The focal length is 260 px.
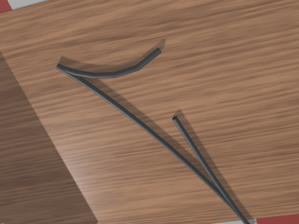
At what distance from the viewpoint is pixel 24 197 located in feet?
0.878

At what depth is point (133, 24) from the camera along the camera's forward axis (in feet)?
0.629

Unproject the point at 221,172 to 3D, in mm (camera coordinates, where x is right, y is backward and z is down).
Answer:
(68, -258, 58)

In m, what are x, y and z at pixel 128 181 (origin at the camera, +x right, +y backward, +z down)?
(-0.021, -0.260, 0.069)

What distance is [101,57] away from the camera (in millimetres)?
202

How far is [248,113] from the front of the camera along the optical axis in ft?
0.751

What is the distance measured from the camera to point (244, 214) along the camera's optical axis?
0.284 meters

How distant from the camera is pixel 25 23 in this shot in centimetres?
18.7

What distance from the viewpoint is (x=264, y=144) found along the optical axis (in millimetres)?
244

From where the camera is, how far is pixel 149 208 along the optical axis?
0.912 feet

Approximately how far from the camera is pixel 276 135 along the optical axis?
0.240m
